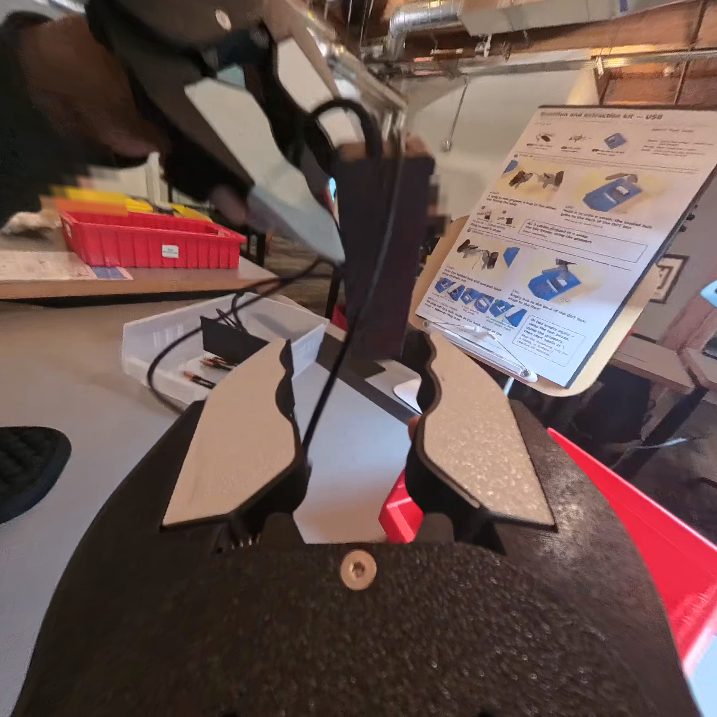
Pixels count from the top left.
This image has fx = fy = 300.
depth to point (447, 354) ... 11 centimeters
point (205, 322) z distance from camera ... 56 centimeters
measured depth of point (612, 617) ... 5 centimeters
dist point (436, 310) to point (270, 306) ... 36 centimeters
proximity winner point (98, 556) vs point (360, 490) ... Point (98, 556)
